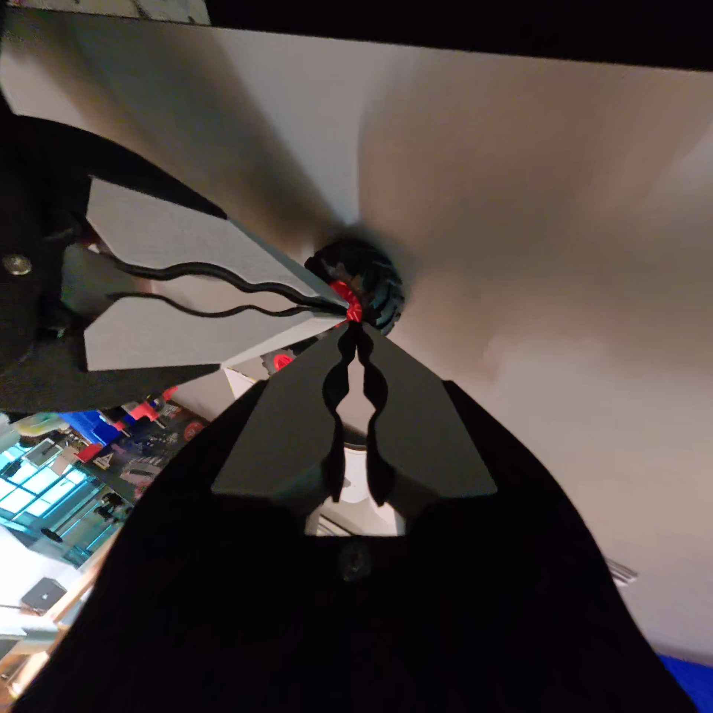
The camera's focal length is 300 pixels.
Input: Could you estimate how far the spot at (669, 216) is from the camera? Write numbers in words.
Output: nine centimetres
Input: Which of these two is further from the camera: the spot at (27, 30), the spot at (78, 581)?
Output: the spot at (78, 581)
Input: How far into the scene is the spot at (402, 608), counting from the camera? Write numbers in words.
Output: four centimetres
